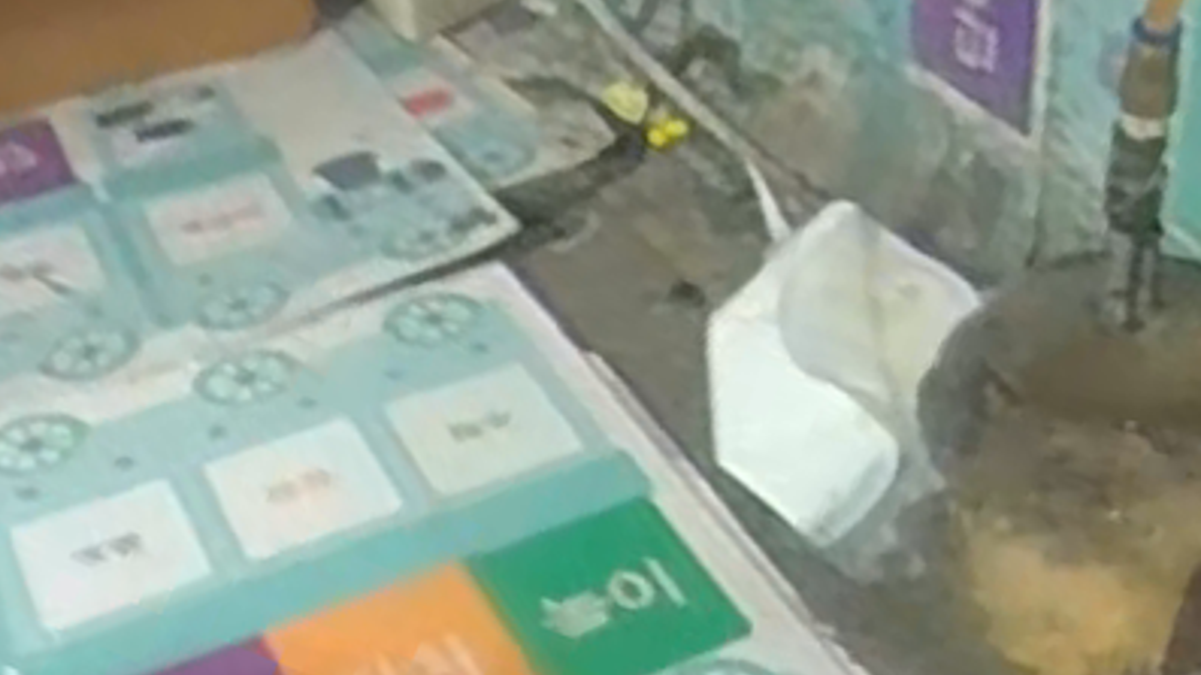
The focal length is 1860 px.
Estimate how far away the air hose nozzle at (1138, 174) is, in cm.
50.4
